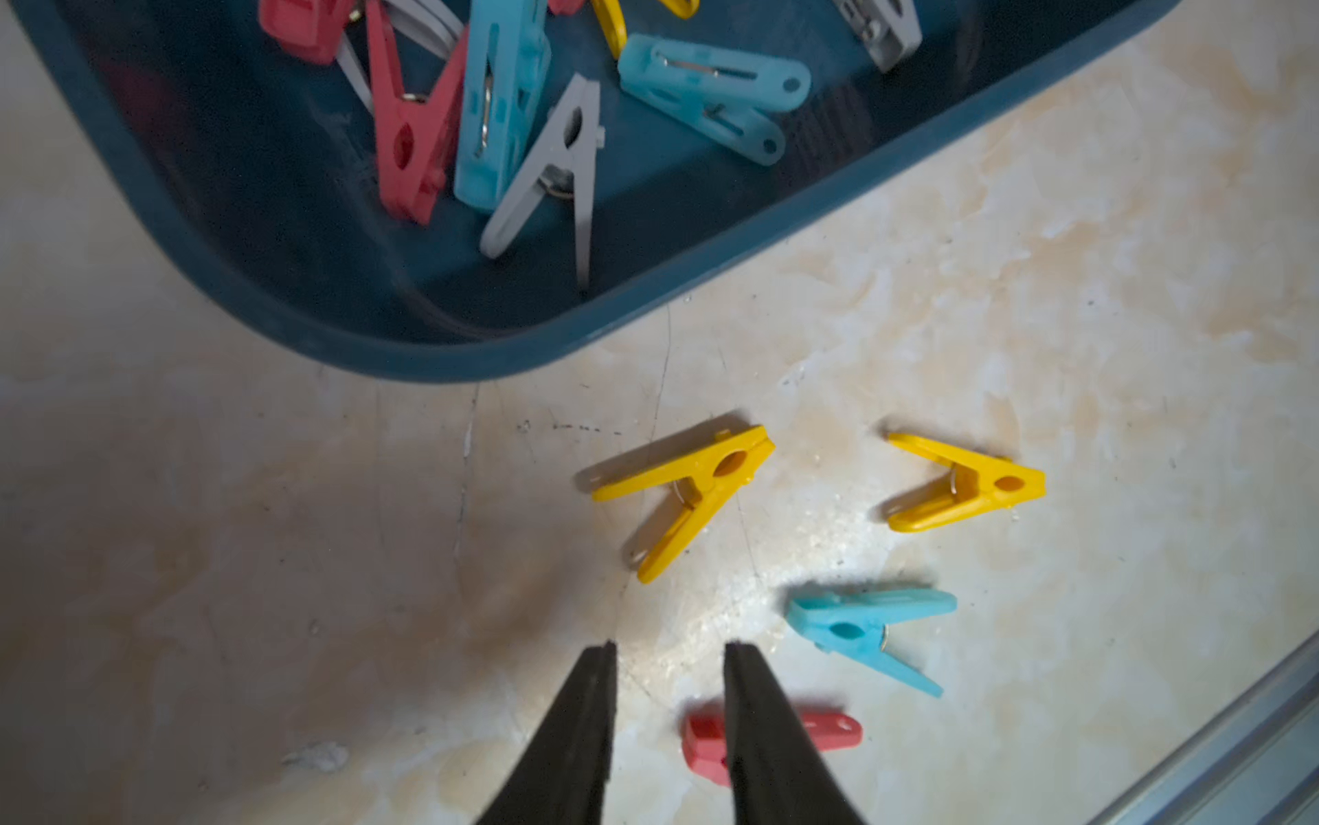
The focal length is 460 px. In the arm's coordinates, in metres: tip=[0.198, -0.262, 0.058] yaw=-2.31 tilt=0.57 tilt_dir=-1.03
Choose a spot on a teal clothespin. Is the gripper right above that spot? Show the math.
Teal clothespin: at (712, 87)
Going straight down, the gripper lands at: (637, 592)
Offset right in the image ≈ 0.018 m
Offset up in the image ≈ 0.137 m
Image right, in the arm's axes = (cos(yaw), sin(yaw)) = (cos(-2.31), sin(-2.31)) = (-0.674, -0.739)
Image up, in the arm's axes = (-sin(yaw), cos(yaw)) = (0.739, -0.674)
Move = offset right * image right + offset up * image up = 0.018 * (-0.674, -0.739) + 0.137 * (0.739, -0.674) = (0.089, -0.106) m
New position = tip + move = (0.198, -0.262) + (0.089, -0.106) = (0.287, -0.368) m
Length of the move = sqrt(0.089^2 + (-0.106)^2) = 0.138 m
Lined up (within 0.02 m)? 0.138 >= 0.02, so no
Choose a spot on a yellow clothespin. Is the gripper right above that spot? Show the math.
Yellow clothespin: at (712, 471)
Going straight down, the gripper lands at: (637, 592)
Offset right in the image ≈ 0.021 m
Offset up in the image ≈ 0.035 m
Image right, in the arm's axes = (cos(yaw), sin(yaw)) = (cos(-2.31), sin(-2.31)) = (-0.674, -0.739)
Image up, in the arm's axes = (-sin(yaw), cos(yaw)) = (0.739, -0.674)
Move = offset right * image right + offset up * image up = 0.021 * (-0.674, -0.739) + 0.035 * (0.739, -0.674) = (0.012, -0.039) m
New position = tip + move = (0.198, -0.262) + (0.012, -0.039) = (0.210, -0.301) m
Length of the move = sqrt(0.012^2 + (-0.039)^2) = 0.041 m
Lined up (within 0.02 m)? 0.041 >= 0.02, so no
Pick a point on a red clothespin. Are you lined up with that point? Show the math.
Red clothespin: at (414, 124)
Going straight down, the gripper lands at: (637, 592)
Offset right in the image ≈ -0.063 m
Offset up in the image ≈ 0.124 m
Image right, in the arm's axes = (cos(yaw), sin(yaw)) = (cos(-2.31), sin(-2.31)) = (-0.674, -0.739)
Image up, in the arm's axes = (-sin(yaw), cos(yaw)) = (0.739, -0.674)
Move = offset right * image right + offset up * image up = -0.063 * (-0.674, -0.739) + 0.124 * (0.739, -0.674) = (0.134, -0.037) m
New position = tip + move = (0.198, -0.262) + (0.134, -0.037) = (0.332, -0.299) m
Length of the move = sqrt(0.134^2 + (-0.037)^2) = 0.139 m
Lined up (within 0.02 m)? 0.139 >= 0.02, so no
